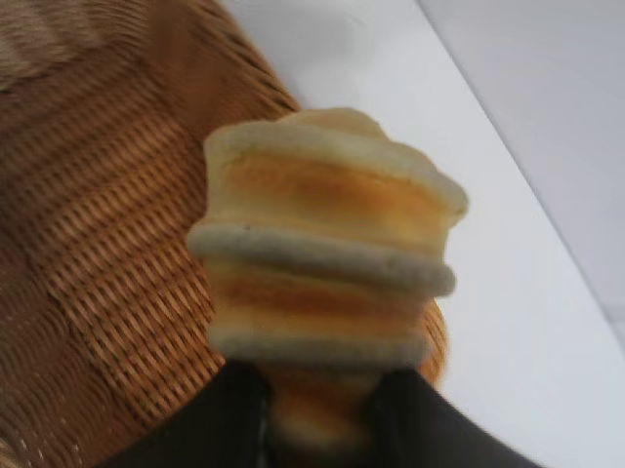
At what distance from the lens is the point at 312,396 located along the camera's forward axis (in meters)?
0.085

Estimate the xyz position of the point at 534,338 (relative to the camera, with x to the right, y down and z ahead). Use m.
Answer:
(0.160, 0.085, 0.368)

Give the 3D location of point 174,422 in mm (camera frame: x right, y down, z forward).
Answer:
(-21, 29, 74)

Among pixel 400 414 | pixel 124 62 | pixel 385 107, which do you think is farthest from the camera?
pixel 385 107

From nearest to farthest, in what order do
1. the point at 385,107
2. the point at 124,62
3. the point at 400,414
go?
1. the point at 400,414
2. the point at 124,62
3. the point at 385,107

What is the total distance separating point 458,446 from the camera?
0.227ft

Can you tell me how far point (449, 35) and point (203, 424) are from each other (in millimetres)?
328

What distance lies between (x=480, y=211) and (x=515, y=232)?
1.41 inches

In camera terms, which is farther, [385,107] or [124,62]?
[385,107]

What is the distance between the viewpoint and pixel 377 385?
0.087m

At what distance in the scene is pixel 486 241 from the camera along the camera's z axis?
0.351 metres

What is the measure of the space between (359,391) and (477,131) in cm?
29.9

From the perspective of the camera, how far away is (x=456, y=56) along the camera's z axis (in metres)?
0.345

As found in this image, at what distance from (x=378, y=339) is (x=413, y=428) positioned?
0.018 m

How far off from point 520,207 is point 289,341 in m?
0.323

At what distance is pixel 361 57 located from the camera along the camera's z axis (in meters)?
0.311

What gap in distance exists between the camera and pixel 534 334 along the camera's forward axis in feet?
1.209

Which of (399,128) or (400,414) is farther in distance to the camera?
(399,128)

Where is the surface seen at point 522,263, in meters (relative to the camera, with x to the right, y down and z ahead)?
(0.150, 0.030, 0.366)

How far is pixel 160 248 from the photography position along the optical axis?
0.251 m

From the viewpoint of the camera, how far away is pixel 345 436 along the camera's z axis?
0.277 feet

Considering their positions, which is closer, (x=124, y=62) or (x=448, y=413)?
(x=448, y=413)
